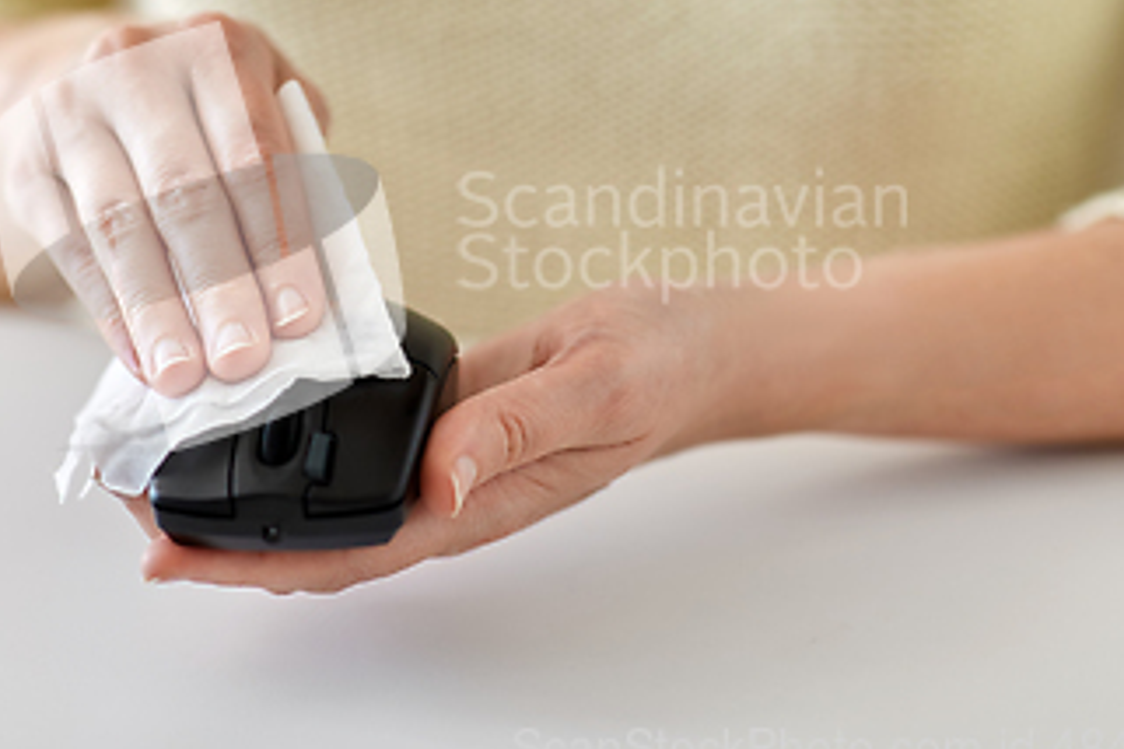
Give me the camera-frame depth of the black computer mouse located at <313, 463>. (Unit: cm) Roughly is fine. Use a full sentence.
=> The black computer mouse located at <313, 463> is at a depth of 48 cm.
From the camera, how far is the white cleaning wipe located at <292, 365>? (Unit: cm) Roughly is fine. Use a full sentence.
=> As far as I can tell, the white cleaning wipe located at <292, 365> is 49 cm from the camera.
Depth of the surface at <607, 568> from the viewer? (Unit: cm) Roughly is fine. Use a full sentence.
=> Looking through the camera, the surface at <607, 568> is about 54 cm away.
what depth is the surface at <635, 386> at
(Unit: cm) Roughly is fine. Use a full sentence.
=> Looking through the camera, the surface at <635, 386> is about 52 cm away.
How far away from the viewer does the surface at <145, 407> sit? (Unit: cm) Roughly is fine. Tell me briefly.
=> The surface at <145, 407> is at a depth of 50 cm.
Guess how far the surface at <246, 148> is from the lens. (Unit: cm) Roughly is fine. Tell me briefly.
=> The depth of the surface at <246, 148> is 51 cm.
